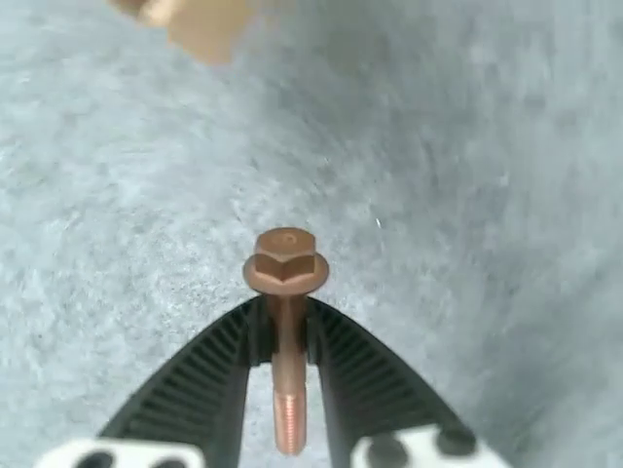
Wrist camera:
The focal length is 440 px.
### Give the 3D distance separating pixel (516, 184) and pixel (616, 19).
Options: 8 centimetres | 13 centimetres
8 centimetres

### What's the depth to the copper hex-head bolt at (286, 261)?
Options: 2 centimetres | 7 centimetres | 11 centimetres | 4 centimetres
11 centimetres

### Estimate the camera's range to pixel (387, 30).
Options: 11 centimetres | 21 centimetres | 40 centimetres | 75 centimetres
21 centimetres

### Straight-line distance, the copper hex-head bolt at (286, 261) to pixel (11, 38)?
Options: 13 centimetres | 23 centimetres | 7 centimetres | 4 centimetres
23 centimetres

### How far do you reckon pixel (67, 426) is from pixel (44, 376)?
Options: 2 centimetres | 1 centimetre | 3 centimetres
3 centimetres

